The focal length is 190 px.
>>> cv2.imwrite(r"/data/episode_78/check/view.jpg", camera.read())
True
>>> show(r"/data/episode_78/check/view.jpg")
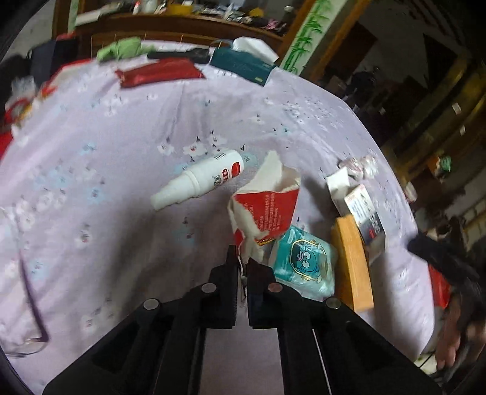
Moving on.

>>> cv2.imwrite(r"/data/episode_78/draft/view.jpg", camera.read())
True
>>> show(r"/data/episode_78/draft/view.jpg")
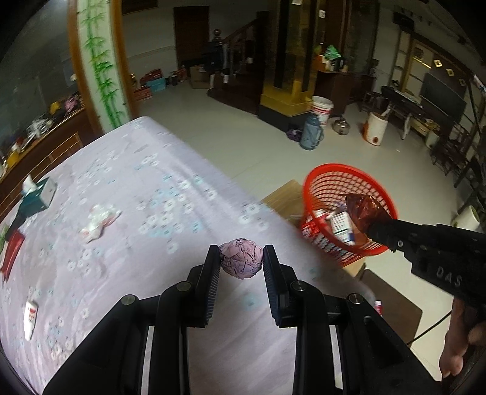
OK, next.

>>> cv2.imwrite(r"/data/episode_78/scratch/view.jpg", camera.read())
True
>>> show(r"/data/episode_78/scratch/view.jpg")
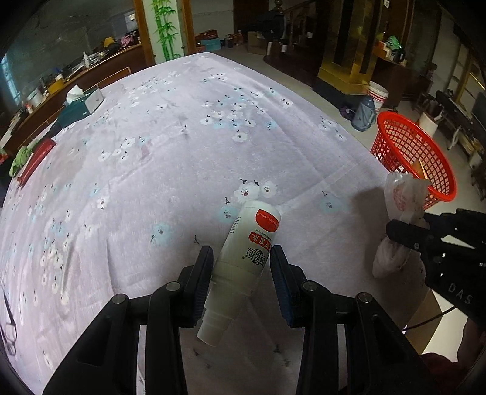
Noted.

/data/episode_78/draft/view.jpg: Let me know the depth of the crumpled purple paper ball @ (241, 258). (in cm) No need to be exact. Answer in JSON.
{"result_cm": 11}

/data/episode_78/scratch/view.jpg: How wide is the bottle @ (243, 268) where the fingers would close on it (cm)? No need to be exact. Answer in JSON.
{"result_cm": 3}

